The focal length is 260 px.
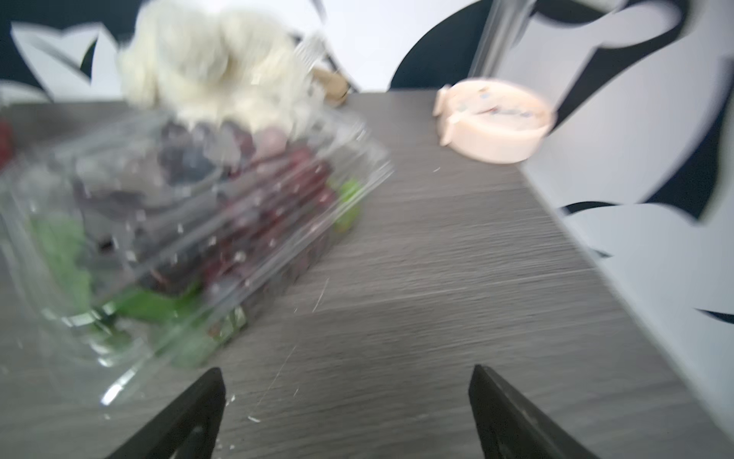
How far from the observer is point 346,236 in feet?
0.750

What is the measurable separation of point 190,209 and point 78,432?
0.439 feet

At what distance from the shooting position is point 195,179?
5.78 inches

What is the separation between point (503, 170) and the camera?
0.978 feet

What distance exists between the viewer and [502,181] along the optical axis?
11.28 inches

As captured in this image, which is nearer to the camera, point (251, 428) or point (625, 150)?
point (251, 428)

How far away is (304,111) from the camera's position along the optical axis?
19.2 centimetres

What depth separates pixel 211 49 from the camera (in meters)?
0.204

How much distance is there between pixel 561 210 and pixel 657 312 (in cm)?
10.2

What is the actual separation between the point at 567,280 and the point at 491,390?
0.603 ft

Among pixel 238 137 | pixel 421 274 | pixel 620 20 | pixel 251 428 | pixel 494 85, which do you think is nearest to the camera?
pixel 251 428

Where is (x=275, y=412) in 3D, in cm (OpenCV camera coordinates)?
(-4.6, 9.9, 15.1)

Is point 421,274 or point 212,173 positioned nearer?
point 212,173

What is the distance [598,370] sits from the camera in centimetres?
17.2

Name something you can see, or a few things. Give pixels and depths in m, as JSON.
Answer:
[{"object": "pale round clock", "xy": [496, 127], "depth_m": 0.289}, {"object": "cream plush toy", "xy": [211, 67], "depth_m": 0.207}]

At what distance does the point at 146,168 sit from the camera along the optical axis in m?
0.150

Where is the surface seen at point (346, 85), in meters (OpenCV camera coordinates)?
(-0.010, -0.194, 0.363)
